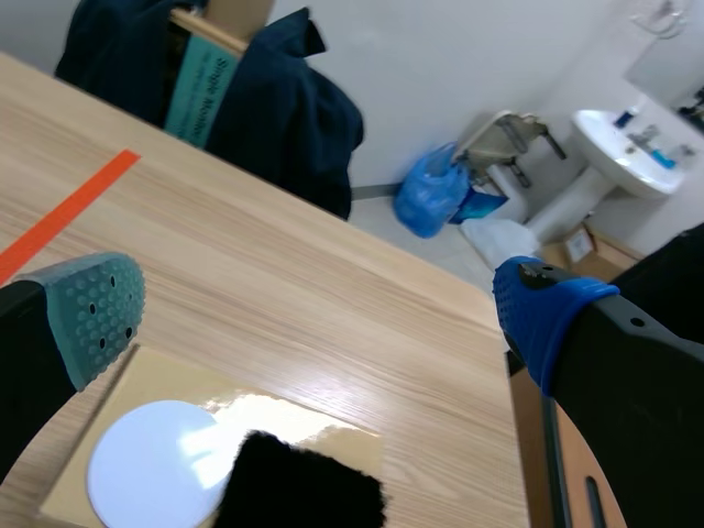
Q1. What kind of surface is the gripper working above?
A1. It is above a table with a light wood-grain top.

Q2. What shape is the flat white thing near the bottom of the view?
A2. Round, like a disc.

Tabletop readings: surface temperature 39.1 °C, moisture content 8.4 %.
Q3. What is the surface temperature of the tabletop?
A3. The tabletop's surface temperature is 39.1 °C.

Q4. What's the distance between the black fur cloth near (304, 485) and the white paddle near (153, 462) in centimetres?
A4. 8.4 cm

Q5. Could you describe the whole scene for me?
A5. Two gripper fingers, one with a teal tip and one with a blue tip, reach over a light wooden table holding a shiny tan sheet, a white disc and a fuzzy black item. A strip of orange tape runs across the tabletop. Beyond the table are dark blue fabric, a blue plastic bag, a cardboard box and a white sink against a pale wall.

